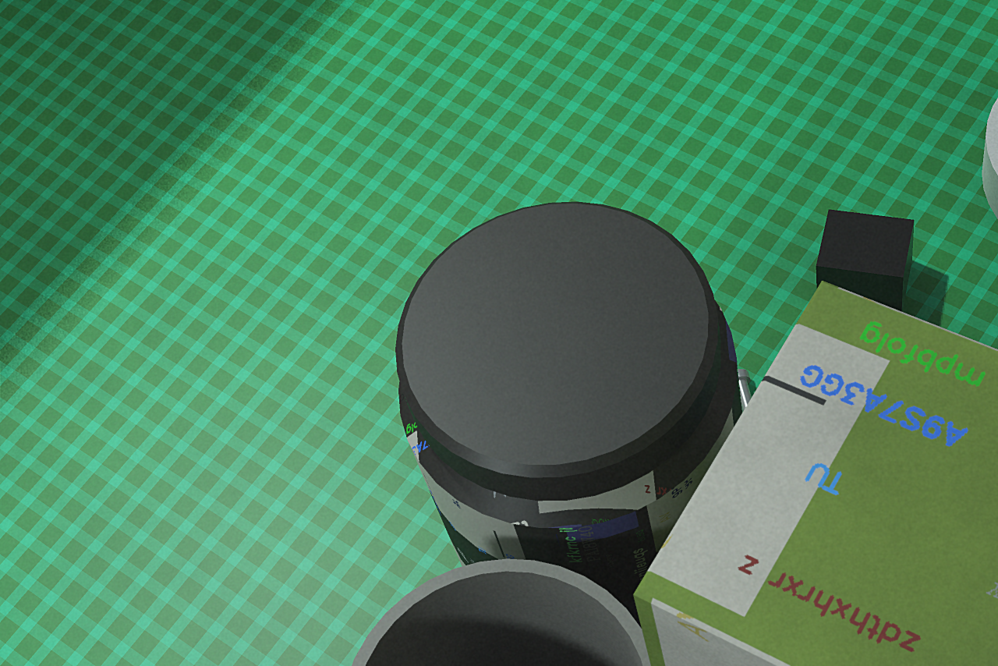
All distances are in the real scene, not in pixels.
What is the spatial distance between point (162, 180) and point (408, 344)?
242 millimetres

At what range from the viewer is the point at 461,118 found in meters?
0.607

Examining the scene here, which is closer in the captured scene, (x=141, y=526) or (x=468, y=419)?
(x=468, y=419)

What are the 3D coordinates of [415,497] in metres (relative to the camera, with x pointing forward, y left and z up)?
(0.530, 0.025, -0.049)

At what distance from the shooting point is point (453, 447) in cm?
38.4

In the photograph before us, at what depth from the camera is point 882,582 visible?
0.300 m

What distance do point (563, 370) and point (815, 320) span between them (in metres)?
0.075

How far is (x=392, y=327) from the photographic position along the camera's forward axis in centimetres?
56.4

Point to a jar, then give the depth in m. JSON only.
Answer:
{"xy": [565, 388], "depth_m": 0.386}

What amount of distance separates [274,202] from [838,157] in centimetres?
18.9

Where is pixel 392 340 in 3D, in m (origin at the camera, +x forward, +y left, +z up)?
(0.562, 0.034, -0.002)

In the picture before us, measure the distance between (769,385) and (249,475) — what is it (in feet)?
0.838

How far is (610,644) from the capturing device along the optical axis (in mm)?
401

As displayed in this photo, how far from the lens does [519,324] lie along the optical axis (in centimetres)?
39.7

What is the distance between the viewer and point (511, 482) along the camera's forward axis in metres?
0.382

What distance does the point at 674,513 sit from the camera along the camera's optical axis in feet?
1.314

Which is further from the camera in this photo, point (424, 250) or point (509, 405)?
point (424, 250)

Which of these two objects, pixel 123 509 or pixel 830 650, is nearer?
pixel 830 650
